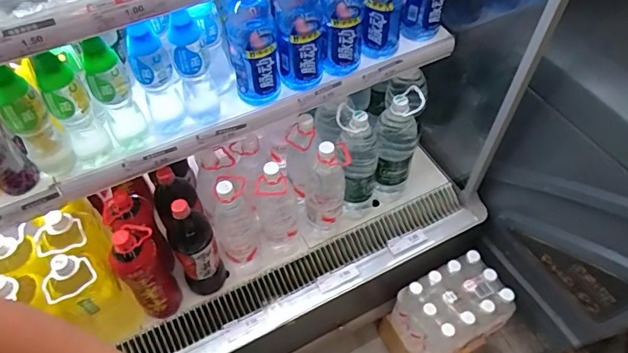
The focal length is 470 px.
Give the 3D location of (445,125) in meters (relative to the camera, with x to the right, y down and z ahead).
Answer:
(0.377, -0.148, 1.363)

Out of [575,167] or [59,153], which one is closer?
[59,153]

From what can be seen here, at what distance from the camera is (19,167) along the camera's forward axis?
775mm

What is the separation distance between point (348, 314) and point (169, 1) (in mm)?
975

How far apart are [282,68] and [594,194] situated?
2.259 feet

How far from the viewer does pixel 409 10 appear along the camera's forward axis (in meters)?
0.973

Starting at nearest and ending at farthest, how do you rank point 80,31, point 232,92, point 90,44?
1. point 80,31
2. point 90,44
3. point 232,92

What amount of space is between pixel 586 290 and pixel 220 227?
82.1 centimetres

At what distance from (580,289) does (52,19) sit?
3.741ft

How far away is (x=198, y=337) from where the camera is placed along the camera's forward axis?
3.629 ft

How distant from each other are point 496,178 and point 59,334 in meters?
1.034

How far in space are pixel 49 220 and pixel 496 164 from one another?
39.04 inches

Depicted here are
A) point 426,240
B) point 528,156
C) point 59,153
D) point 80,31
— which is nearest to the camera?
point 80,31

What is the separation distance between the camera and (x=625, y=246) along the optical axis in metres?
0.958

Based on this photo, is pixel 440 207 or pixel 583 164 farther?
pixel 440 207

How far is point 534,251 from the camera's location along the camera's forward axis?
1153 millimetres

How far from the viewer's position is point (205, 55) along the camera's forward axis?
0.783m

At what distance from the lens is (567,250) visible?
1.073m

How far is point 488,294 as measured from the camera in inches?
46.85

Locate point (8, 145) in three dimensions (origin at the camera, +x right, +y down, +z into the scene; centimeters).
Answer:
(-49.9, -5.1, 74.8)

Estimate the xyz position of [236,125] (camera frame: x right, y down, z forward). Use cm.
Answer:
(-15.2, -9.9, 90.9)

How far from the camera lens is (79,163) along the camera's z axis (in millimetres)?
837

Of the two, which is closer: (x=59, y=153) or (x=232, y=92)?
(x=59, y=153)
